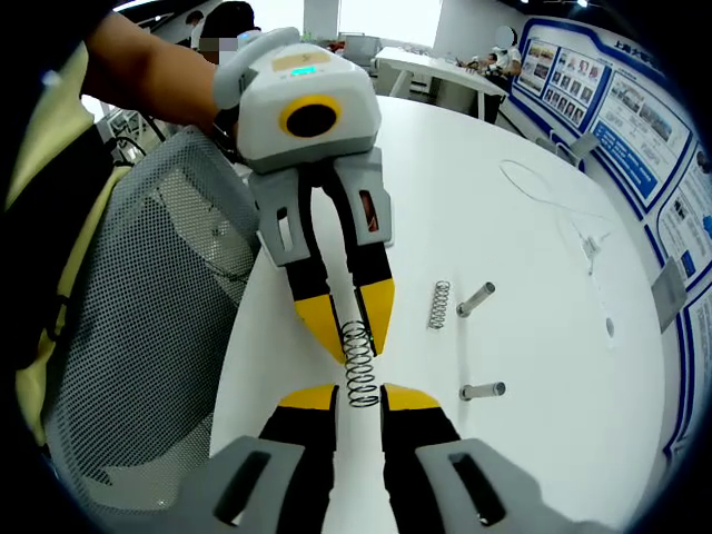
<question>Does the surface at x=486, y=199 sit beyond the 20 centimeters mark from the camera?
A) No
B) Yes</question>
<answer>B</answer>
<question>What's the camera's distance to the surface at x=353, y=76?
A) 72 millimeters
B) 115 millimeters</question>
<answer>A</answer>
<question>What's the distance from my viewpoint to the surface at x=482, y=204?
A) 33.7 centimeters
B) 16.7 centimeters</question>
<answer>A</answer>
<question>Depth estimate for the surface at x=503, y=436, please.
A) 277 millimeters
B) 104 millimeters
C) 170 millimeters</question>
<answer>C</answer>
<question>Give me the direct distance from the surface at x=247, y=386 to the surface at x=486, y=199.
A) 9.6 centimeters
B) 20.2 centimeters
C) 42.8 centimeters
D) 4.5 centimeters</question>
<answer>C</answer>
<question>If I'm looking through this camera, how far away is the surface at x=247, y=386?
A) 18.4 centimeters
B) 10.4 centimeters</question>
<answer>A</answer>
